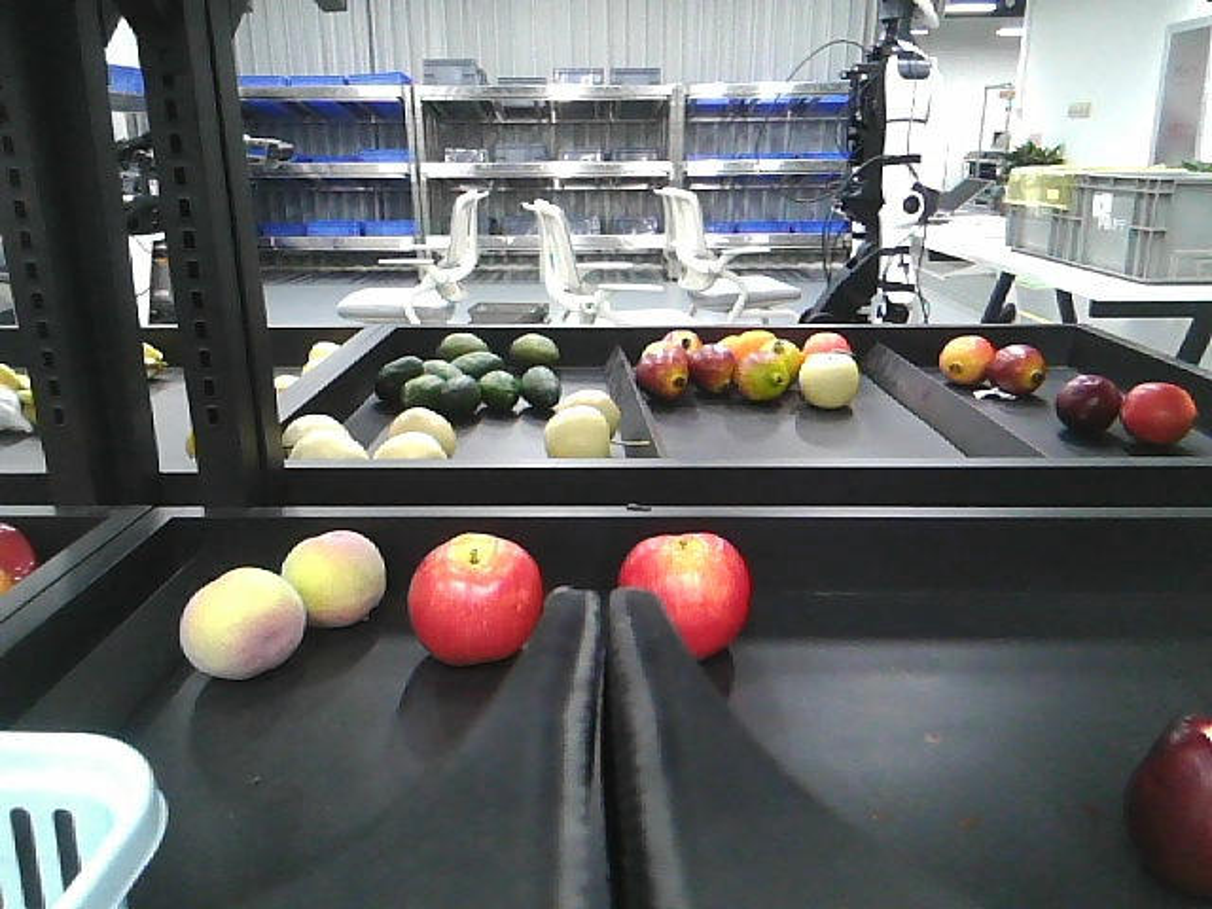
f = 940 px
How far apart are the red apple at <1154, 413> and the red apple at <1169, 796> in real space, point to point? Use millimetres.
784 millimeters
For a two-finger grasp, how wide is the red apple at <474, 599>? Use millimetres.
96 millimeters
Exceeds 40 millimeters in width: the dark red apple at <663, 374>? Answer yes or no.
yes
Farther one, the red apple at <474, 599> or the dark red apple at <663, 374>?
the dark red apple
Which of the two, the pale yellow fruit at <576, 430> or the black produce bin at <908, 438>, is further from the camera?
the black produce bin
